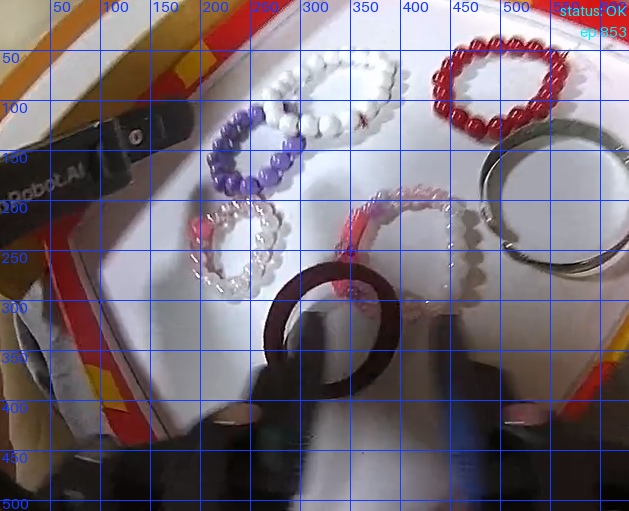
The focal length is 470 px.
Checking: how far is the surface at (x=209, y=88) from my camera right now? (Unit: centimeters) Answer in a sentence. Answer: The surface at (x=209, y=88) has a depth from the camera of 27.4 centimetres.
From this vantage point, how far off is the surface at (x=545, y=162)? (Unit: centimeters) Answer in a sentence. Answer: The surface at (x=545, y=162) lies at roughly 15.8 centimetres from the camera.
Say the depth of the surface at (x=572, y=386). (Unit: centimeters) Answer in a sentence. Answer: The surface at (x=572, y=386) appears at a camera distance of 12.3 centimetres.
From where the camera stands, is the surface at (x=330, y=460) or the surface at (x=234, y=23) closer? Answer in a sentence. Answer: When the surface at (x=330, y=460) and the surface at (x=234, y=23) are compared by distance to the camera, the closer is the surface at (x=330, y=460).
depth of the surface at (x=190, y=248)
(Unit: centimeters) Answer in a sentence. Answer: Looking through the camera, the surface at (x=190, y=248) is about 20.7 centimetres away.
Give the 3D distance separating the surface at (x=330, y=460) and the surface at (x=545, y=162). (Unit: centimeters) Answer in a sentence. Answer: The distance separating the surface at (x=330, y=460) and the surface at (x=545, y=162) is roughly 13.2 centimetres.
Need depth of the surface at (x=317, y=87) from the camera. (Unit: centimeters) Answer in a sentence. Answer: In this image, the depth of the surface at (x=317, y=87) is roughly 23.1 centimetres.
